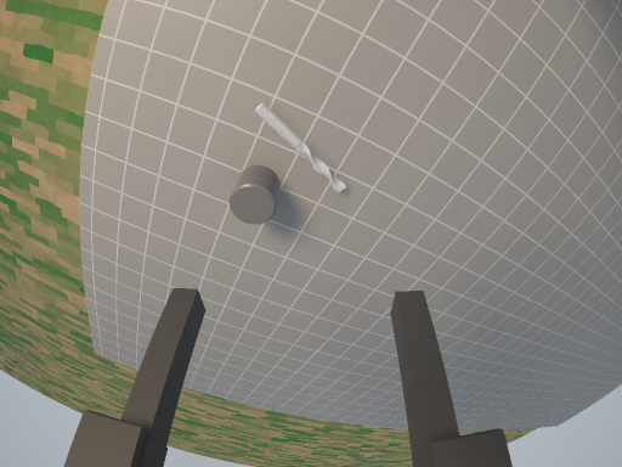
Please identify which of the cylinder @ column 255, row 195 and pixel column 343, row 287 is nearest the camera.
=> cylinder @ column 255, row 195
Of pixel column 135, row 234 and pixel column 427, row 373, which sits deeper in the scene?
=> pixel column 135, row 234
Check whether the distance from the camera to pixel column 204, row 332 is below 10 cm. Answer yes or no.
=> no
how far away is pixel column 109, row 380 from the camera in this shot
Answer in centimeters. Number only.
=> 206.4
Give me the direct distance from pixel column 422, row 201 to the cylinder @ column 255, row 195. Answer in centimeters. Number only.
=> 11.9
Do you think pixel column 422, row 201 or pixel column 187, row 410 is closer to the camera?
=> pixel column 422, row 201
